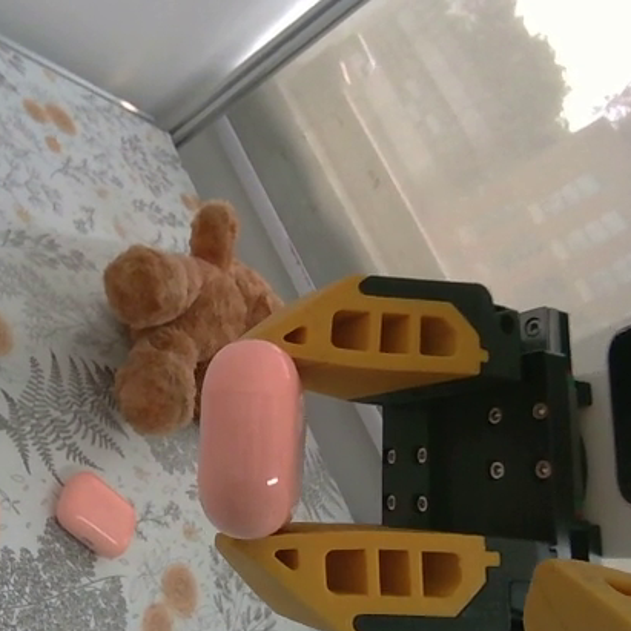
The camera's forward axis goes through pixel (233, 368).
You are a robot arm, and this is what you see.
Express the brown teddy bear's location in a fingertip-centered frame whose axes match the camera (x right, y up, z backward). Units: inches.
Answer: (-2.2, 3.3, -13.4)
